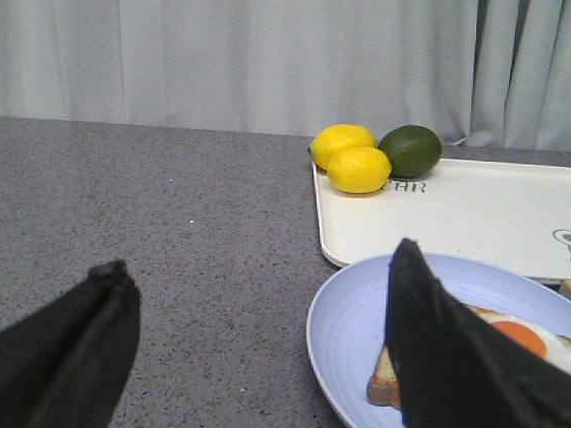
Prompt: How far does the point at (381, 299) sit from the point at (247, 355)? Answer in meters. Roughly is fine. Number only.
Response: 0.12

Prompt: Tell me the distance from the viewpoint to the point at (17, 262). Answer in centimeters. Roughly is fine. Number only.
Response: 45

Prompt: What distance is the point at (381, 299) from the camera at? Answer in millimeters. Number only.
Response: 424

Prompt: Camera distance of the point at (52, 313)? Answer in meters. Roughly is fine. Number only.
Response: 0.08

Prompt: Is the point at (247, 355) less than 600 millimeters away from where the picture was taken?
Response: yes

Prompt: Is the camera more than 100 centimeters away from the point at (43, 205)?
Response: no

